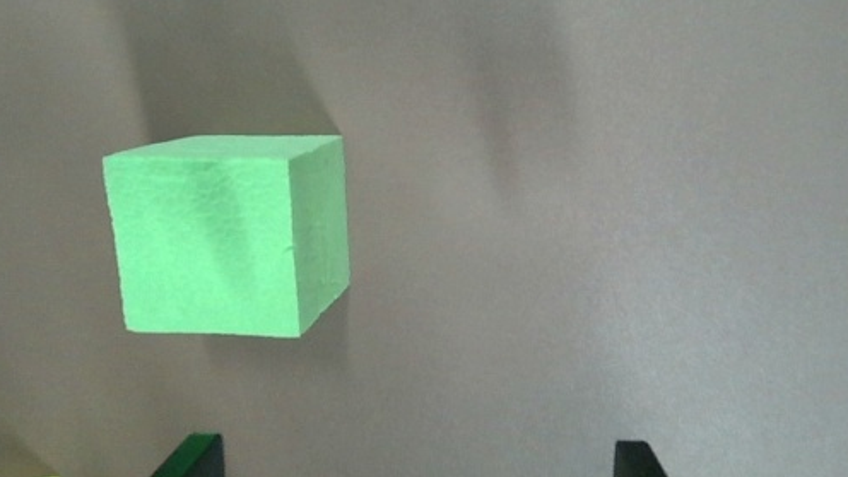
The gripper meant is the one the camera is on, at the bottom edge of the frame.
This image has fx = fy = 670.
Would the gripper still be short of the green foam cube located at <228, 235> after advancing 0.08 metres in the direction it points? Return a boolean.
False
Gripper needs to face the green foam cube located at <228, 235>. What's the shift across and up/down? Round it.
Left by 0.06 metres; up by 0.06 metres
